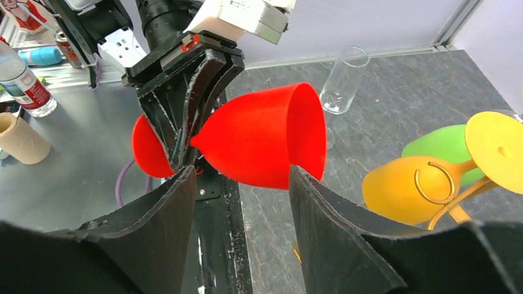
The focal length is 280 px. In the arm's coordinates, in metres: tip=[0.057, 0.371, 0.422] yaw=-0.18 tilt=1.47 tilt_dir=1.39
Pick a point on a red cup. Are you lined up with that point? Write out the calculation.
Red cup: at (262, 135)
Where the gripper would land if it went straight down: (241, 278)
Offset right in the picture ≈ 0.014 m
Offset up in the picture ≈ 0.039 m
Picture right, in the arm's axes = (cos(yaw), sin(yaw)) = (cos(-0.18), sin(-0.18)) = (0.984, -0.179)
Picture up, in the arm's axes = (-sin(yaw), cos(yaw)) = (0.179, 0.984)
Move = offset right × picture right + offset up × picture up = 0.014 × (0.984, -0.179) + 0.039 × (0.179, 0.984) = (0.021, 0.036) m
New position = tip + move = (0.057, 0.371) + (0.021, 0.036) = (0.078, 0.407) m
Distance to move = √(0.021² + 0.036²) = 0.042 m
Lined up (within 0.02 m)? 0.042 ≥ 0.02, so no
